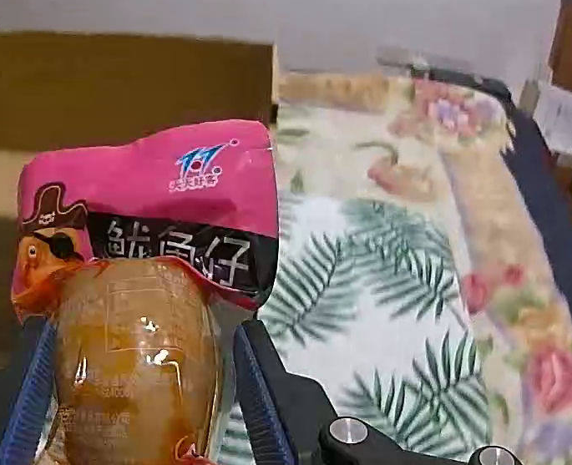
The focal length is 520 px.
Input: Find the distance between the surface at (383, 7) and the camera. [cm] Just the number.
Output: 186.0
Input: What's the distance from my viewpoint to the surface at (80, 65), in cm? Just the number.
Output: 39.3
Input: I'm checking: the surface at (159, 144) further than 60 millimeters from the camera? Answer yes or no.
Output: yes
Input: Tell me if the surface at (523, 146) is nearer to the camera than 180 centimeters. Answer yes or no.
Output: yes
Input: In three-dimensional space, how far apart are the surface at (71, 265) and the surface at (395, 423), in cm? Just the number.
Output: 23.8
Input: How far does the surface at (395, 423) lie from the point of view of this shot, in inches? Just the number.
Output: 11.5
